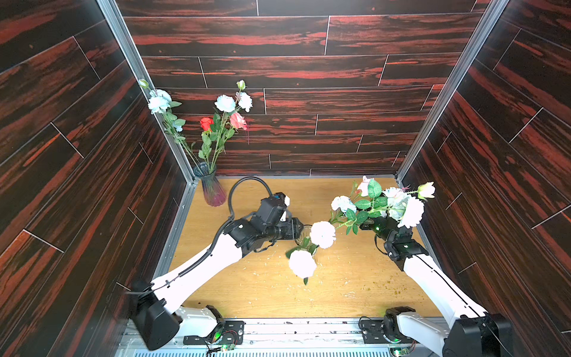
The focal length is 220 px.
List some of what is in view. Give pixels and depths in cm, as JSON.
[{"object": "white flower spray", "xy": [159, 101], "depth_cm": 80.7}, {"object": "red pink white rose bouquet", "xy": [227, 118], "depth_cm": 85.8}]
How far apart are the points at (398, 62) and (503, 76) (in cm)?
31.2
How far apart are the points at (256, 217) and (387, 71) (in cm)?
74.3
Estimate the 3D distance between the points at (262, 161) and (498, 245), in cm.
98.7
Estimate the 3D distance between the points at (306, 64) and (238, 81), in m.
0.257
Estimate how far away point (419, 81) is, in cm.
85.8
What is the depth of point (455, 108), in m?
0.858
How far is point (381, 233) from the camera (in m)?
0.686
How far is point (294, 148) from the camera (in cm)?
110.0
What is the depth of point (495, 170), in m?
0.686
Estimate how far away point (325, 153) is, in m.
1.088
